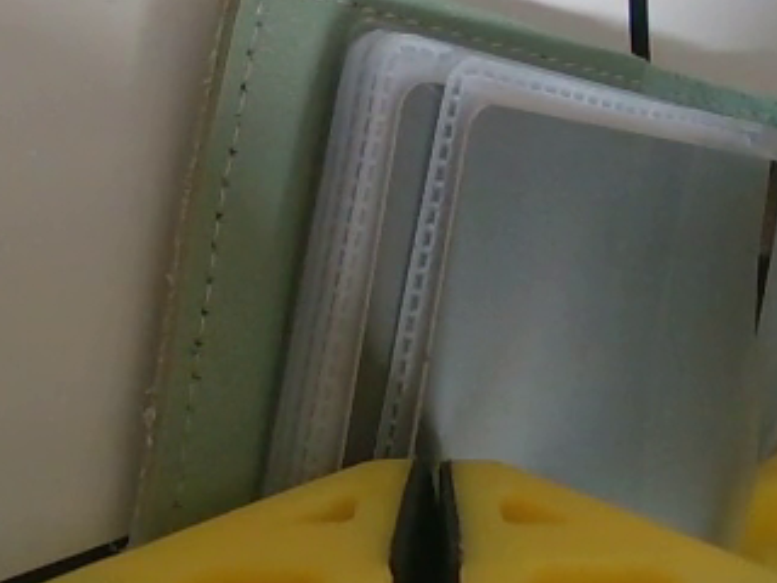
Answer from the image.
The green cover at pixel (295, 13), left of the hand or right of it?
left
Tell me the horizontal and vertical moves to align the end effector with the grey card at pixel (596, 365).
right: 19 mm, up: 5 mm
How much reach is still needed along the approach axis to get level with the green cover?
16 mm
